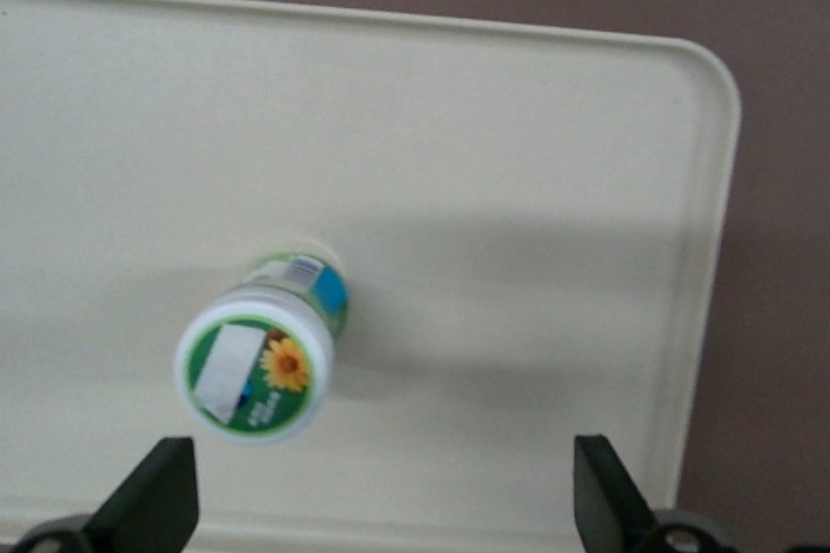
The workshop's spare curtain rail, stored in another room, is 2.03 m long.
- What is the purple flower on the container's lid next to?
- The flower on the lid is yellow-orange, not purple, and it is next to a whitish patch.
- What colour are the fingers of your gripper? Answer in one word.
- Black
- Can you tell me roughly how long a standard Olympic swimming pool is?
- About 50 metres
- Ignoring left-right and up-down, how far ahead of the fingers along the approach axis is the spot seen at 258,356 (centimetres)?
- 6.9 cm
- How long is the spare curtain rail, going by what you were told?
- 2.03 m
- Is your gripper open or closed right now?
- My gripper is open.
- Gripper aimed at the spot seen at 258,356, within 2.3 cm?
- no
